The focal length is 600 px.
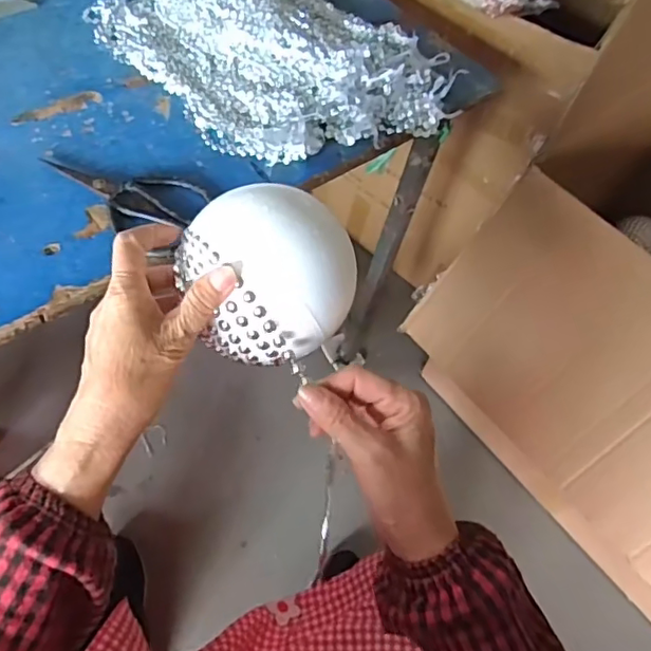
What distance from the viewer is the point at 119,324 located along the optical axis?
31.0 centimetres

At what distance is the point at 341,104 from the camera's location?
64.8 cm

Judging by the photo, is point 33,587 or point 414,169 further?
point 414,169

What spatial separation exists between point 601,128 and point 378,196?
0.527 metres

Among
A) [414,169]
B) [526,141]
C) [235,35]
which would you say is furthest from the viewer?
[526,141]

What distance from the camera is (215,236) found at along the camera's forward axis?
342mm

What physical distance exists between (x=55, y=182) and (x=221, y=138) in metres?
0.175

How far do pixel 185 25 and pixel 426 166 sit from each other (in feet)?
1.244

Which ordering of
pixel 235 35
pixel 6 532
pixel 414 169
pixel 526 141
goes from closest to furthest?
1. pixel 6 532
2. pixel 235 35
3. pixel 414 169
4. pixel 526 141

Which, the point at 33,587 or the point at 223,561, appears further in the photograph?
the point at 223,561

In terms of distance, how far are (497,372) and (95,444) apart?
68.3 cm

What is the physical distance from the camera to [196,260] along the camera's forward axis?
0.345m

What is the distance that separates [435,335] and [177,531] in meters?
0.606

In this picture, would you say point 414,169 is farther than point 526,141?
No

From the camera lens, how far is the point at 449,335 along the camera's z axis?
0.901 meters

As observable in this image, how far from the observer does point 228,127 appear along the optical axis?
2.068ft

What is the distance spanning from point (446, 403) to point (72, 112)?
0.950m

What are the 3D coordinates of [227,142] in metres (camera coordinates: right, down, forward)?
(-0.105, -0.198, 0.623)

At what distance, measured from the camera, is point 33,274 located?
50.8 centimetres

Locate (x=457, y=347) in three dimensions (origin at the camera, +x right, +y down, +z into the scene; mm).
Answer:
(192, 29, 898)

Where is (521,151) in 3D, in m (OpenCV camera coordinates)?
(0.333, -0.299, 1.018)

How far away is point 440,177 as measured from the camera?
1138 mm

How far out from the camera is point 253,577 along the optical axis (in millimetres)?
1079
